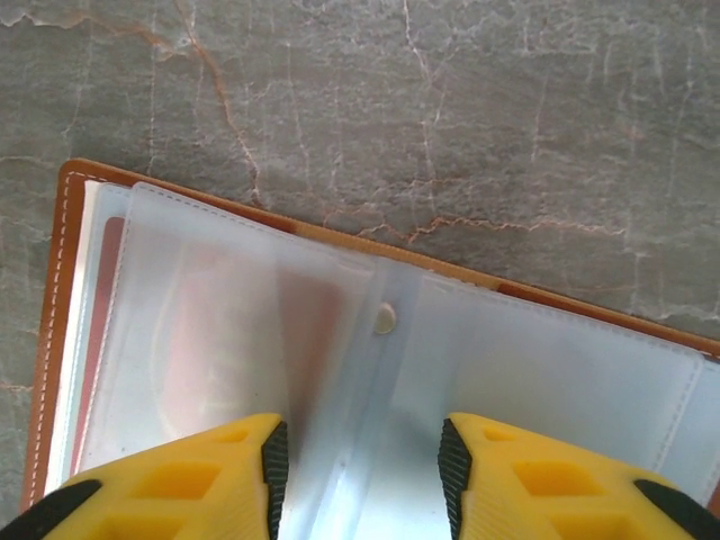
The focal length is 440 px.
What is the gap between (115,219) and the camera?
0.103 m

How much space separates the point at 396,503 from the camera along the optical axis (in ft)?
0.314

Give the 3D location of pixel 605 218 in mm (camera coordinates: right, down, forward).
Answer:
(47, -9, 85)

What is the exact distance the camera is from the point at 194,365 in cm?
9.8

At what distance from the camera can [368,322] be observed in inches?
3.60

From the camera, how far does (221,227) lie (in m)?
0.094

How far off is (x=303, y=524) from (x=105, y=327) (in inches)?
2.60

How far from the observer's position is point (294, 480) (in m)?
0.101

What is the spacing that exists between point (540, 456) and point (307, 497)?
56mm

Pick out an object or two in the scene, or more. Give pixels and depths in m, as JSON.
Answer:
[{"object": "snap", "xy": [385, 318], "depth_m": 0.091}, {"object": "reddish card", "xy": [309, 326], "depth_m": 0.093}]

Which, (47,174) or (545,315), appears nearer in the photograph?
(545,315)

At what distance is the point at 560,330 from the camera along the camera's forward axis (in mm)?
87

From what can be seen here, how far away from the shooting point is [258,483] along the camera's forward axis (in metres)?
0.072

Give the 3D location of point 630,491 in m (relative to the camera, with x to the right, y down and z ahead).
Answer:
(0.037, 0.031, 0.060)

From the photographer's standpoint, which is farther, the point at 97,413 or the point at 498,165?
the point at 97,413

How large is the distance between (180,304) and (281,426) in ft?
0.115
